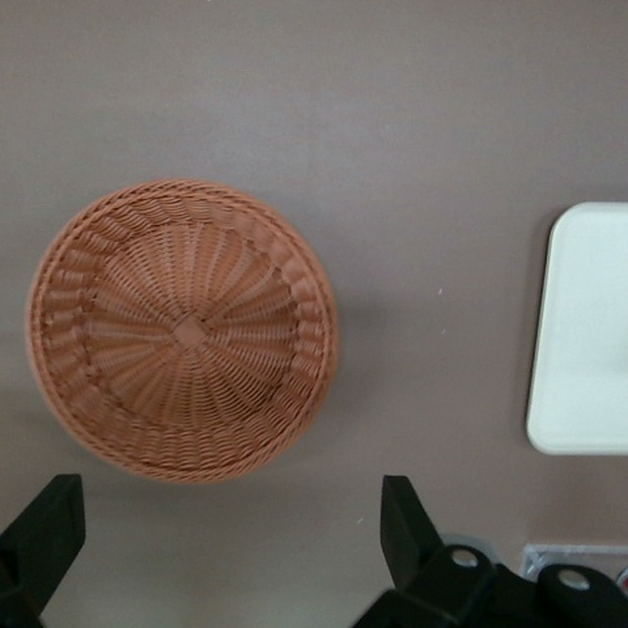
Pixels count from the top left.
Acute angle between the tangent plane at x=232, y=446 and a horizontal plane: 63 degrees
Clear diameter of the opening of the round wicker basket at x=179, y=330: 0.27 m
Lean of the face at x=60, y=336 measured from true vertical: 31 degrees
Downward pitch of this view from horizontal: 78 degrees
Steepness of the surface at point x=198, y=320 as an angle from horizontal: 1 degree
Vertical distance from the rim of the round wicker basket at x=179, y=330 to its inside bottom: 0.05 m
